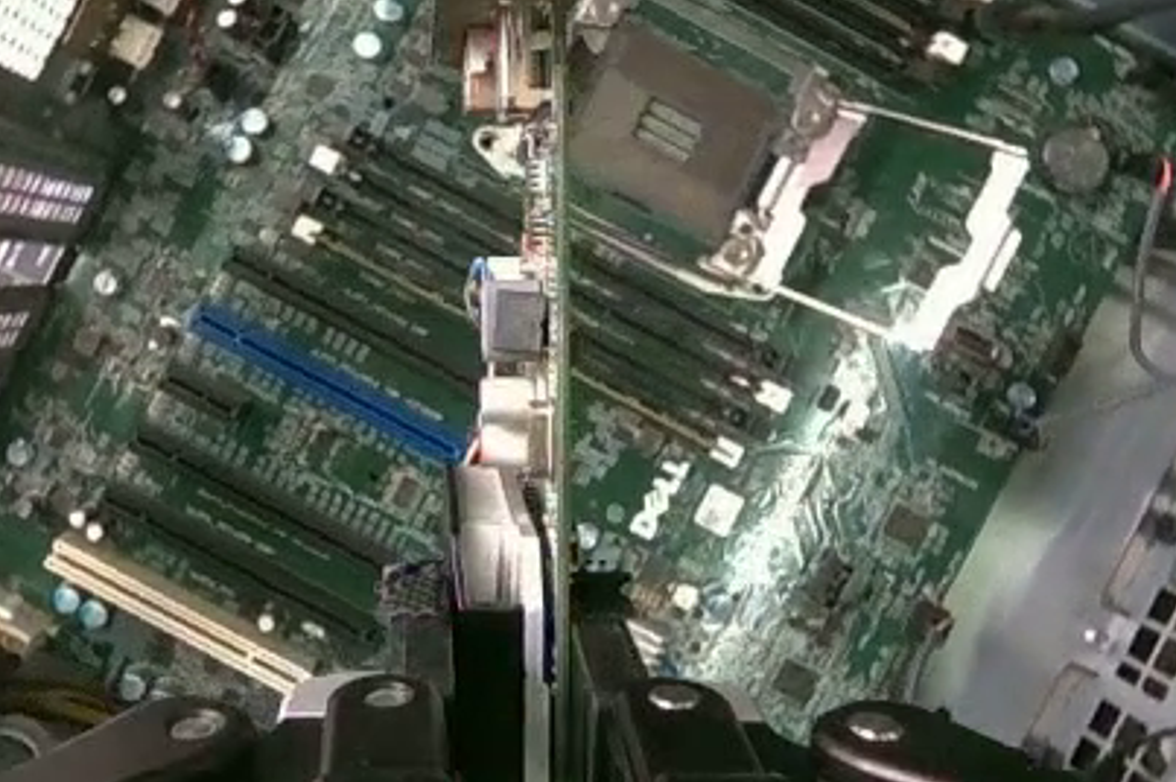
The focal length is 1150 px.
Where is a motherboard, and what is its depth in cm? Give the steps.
Location: (199, 497)
Edge pixels: (124, 126), (992, 499)
Span in the image = sqrt((992 - 124)^2 + (499 - 126)^2) = 945 px
Actual span ≈ 29.0 cm
Distance from the camera = focal length * actual span / span in the image = 1150 * 29.0 / 945 = 35.3 cm
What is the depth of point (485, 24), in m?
0.15
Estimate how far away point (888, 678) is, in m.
0.35
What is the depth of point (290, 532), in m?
0.35
